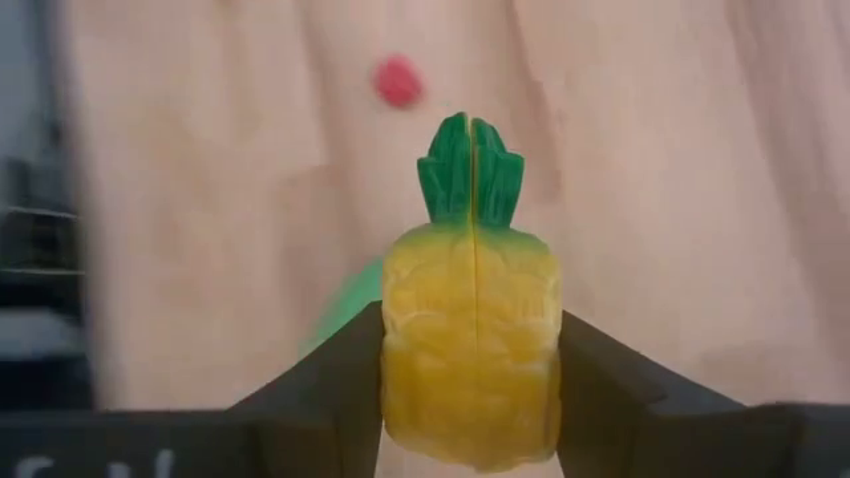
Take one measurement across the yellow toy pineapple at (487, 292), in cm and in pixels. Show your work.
Real size ≈ 3.7 cm
Edges: (384, 292), (559, 292)
Size in the image = 559 - 384 = 175 px
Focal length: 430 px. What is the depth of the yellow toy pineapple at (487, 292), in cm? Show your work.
Depth = focal length × real size / size in the image = 430 × 3.7 / 175 = 9.1 cm
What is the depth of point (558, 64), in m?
0.26
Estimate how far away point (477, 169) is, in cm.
9.8
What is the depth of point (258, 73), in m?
0.30
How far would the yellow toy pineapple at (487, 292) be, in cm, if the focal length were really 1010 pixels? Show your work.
Depth = focal length × real size / size in the image = 1010 × 3.7 / 175 = 21.4 cm
